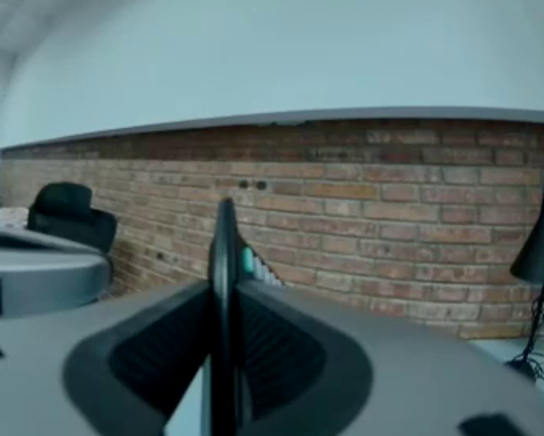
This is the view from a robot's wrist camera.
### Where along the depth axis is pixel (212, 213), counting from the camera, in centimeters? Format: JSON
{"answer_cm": 89.6}

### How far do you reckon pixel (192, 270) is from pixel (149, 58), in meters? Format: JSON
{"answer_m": 0.974}

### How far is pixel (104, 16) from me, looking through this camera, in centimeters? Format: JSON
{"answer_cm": 98.8}

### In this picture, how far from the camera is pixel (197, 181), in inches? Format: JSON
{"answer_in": 36.0}

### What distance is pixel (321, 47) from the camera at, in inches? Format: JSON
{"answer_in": 23.8}

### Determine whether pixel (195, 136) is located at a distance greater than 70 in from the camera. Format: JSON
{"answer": false}

